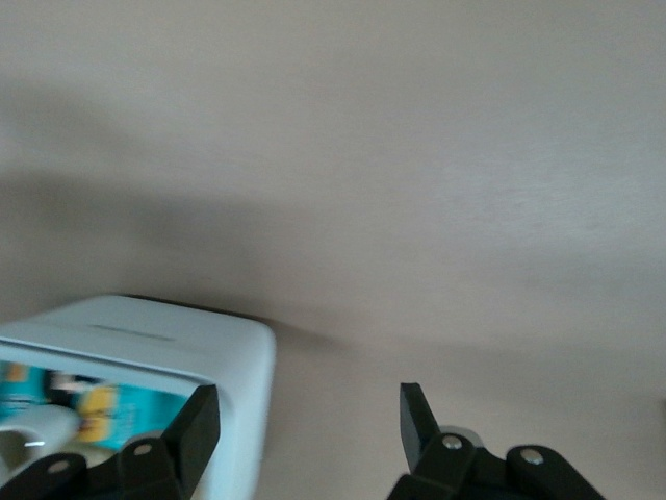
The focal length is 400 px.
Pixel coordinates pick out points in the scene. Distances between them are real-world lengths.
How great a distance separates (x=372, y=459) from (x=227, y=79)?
0.301 meters

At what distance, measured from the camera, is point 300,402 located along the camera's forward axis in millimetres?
307

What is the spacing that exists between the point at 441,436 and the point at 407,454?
33 mm

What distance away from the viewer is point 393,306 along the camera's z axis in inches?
11.56

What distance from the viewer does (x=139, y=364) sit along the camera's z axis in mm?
188

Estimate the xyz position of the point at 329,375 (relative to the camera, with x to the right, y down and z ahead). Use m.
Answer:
(-0.005, 0.093, 0.303)

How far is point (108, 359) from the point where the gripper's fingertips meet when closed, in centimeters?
10.0

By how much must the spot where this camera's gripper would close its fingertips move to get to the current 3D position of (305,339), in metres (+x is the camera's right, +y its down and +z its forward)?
(-0.012, 0.005, 0.137)

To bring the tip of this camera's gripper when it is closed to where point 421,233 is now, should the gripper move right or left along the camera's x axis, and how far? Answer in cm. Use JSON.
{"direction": "right", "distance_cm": 7.2}

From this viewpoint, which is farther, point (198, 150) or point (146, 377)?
point (198, 150)

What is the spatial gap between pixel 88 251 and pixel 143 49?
15.4 centimetres

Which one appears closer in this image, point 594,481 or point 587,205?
point 587,205

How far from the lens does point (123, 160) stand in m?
0.295

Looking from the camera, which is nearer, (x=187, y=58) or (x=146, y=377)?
(x=146, y=377)

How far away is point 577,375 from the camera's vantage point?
0.292m

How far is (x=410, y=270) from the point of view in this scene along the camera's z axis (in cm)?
29.0

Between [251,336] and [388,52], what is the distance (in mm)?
213

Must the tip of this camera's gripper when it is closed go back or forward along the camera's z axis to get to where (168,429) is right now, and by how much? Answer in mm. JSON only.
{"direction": "back", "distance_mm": 43}

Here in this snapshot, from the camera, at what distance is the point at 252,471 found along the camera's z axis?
28.2 cm

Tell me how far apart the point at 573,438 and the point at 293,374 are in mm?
214

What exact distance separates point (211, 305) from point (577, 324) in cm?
26.8

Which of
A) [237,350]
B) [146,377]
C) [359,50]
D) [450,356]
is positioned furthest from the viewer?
[450,356]

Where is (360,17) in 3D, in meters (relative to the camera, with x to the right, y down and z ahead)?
(0.017, -0.160, 0.273)

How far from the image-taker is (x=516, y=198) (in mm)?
279

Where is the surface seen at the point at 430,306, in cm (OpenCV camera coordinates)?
(6.9, 4.0, 29.2)

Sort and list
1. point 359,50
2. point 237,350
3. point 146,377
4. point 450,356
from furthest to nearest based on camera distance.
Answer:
1. point 450,356
2. point 359,50
3. point 237,350
4. point 146,377

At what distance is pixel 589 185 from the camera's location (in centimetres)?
27.5
